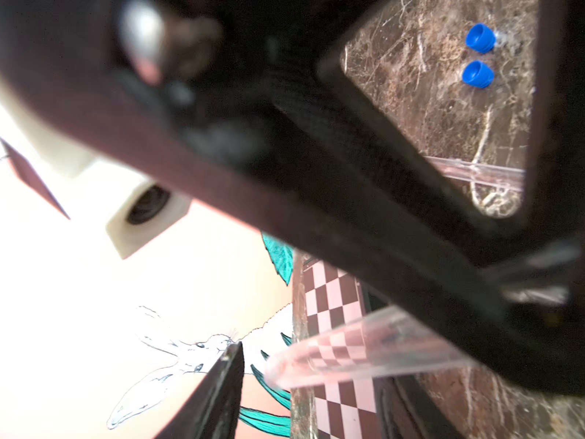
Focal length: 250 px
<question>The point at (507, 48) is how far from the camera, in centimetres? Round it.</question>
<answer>18 cm</answer>
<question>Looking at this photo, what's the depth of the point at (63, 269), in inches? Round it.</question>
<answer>17 in</answer>
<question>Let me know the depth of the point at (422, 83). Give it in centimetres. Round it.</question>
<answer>25 cm</answer>
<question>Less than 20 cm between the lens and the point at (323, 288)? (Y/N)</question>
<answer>N</answer>
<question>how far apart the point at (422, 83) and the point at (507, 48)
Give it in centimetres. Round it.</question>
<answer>8 cm</answer>
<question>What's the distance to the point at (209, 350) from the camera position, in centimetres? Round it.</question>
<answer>47 cm</answer>
